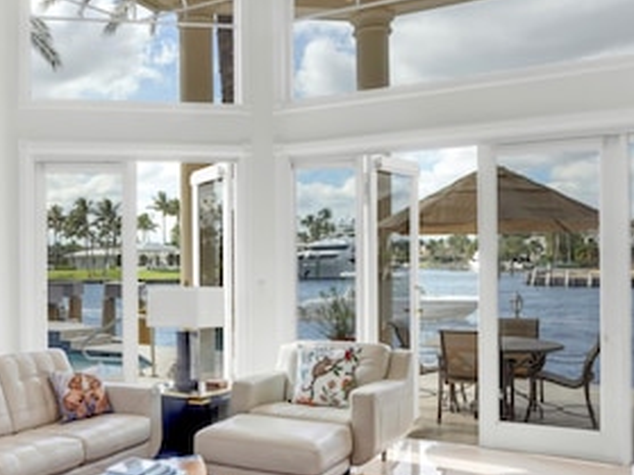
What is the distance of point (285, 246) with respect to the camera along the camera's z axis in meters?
6.47

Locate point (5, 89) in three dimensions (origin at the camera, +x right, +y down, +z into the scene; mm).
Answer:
(-2392, -1149, 5573)

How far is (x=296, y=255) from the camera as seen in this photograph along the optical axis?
21.3ft

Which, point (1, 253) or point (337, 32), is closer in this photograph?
point (1, 253)

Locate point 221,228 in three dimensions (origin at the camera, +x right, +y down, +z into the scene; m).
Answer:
(-0.83, -0.08, 6.48)

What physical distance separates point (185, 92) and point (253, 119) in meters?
0.62

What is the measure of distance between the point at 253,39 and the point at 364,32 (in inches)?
35.9

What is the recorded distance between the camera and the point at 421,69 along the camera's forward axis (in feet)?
20.4

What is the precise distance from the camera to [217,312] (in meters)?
5.12

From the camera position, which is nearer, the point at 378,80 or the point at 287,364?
the point at 287,364

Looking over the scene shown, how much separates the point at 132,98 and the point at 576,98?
3.25 metres

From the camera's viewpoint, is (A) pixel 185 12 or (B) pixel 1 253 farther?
(A) pixel 185 12

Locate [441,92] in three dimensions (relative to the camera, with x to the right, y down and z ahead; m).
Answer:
(0.88, -1.08, 6.06)

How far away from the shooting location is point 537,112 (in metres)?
5.79

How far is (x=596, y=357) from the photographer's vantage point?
222 inches

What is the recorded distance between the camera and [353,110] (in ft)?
20.7

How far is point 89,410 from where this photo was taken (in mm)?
4507

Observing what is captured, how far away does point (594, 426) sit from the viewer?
18.6 feet

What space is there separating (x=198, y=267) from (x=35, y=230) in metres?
1.43

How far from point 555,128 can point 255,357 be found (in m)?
2.82

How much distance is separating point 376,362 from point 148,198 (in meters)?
2.33
